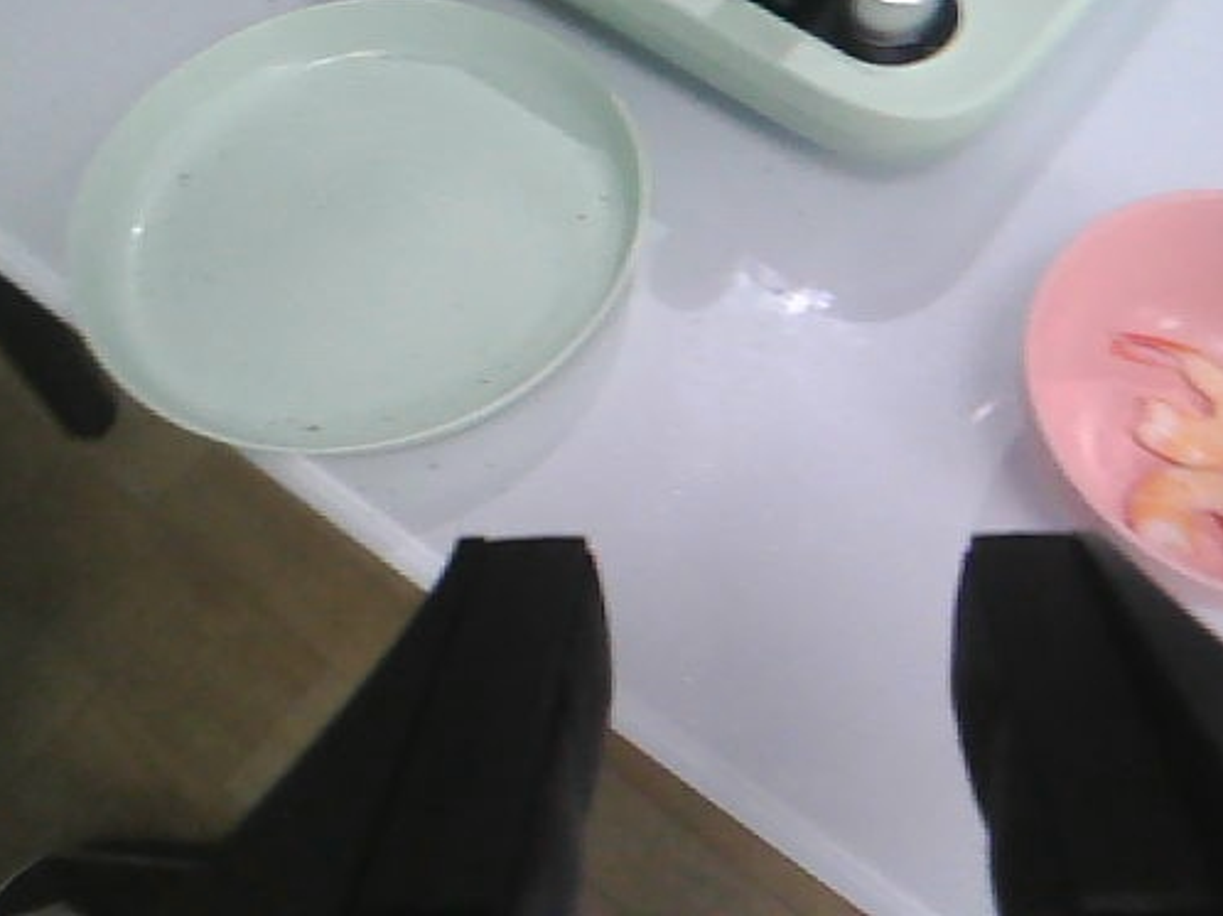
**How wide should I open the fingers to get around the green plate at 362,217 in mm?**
184

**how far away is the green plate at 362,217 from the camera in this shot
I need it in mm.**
420

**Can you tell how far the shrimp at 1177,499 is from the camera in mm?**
371

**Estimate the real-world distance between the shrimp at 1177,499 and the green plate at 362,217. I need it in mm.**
284

